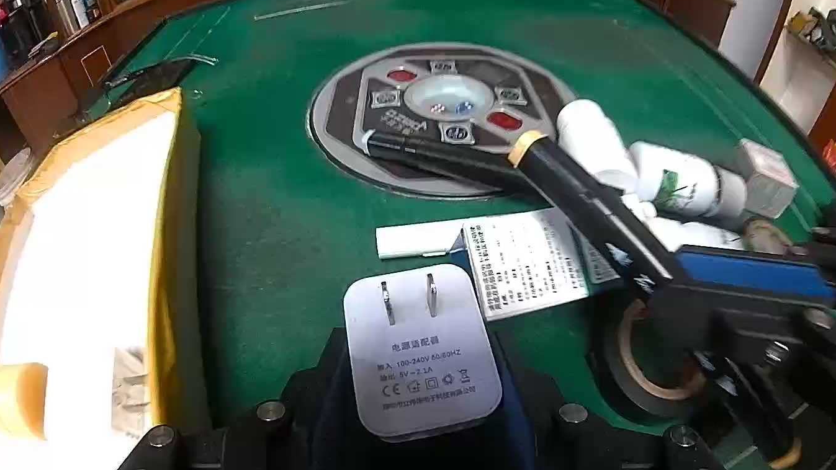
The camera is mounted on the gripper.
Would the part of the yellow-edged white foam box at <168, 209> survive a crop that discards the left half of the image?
No.
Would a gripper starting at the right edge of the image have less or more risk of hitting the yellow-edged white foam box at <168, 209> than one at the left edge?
Less.
